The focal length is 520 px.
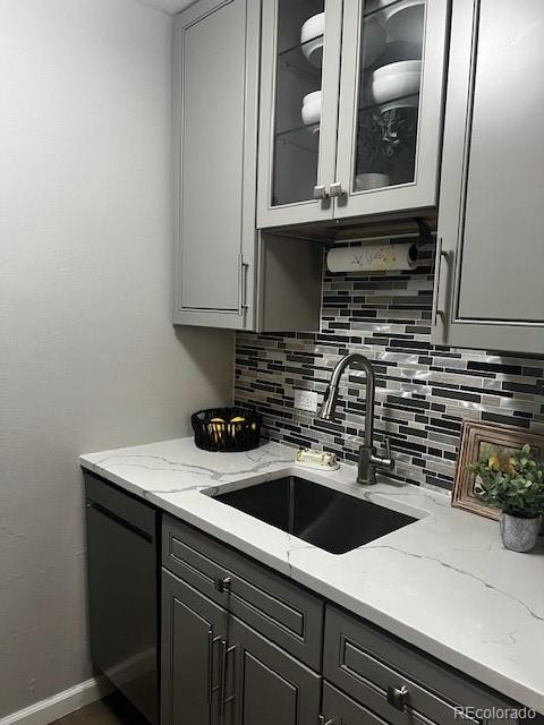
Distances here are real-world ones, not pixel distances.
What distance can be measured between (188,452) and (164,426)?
0.62ft

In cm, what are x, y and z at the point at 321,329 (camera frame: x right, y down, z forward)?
(18, -12, 190)

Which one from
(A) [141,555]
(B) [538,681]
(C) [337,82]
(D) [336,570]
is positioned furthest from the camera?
(A) [141,555]

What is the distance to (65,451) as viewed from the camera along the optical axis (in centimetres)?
181

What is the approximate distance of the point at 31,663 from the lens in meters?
1.80

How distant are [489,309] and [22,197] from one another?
1.41 meters

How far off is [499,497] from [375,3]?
1236 mm

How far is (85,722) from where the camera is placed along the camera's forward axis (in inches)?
73.4

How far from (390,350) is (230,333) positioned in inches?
30.9

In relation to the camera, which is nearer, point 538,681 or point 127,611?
point 538,681

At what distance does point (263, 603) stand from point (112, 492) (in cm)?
71

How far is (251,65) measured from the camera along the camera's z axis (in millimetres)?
1597

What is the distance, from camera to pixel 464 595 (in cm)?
100

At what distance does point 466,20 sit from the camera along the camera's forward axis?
3.65 ft

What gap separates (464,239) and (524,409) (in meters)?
0.51

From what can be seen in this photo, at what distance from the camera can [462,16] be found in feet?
3.67

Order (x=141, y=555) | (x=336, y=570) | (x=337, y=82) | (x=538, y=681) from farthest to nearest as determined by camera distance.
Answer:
(x=141, y=555) → (x=337, y=82) → (x=336, y=570) → (x=538, y=681)

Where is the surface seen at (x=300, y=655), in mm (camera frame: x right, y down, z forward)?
(62, 630, 1123)

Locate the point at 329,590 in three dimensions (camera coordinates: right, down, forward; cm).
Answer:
(11, 45, 103)

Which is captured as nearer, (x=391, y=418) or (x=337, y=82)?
(x=337, y=82)

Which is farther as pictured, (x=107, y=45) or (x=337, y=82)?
(x=107, y=45)

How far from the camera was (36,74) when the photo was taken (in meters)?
1.62

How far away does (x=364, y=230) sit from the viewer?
1.71 metres
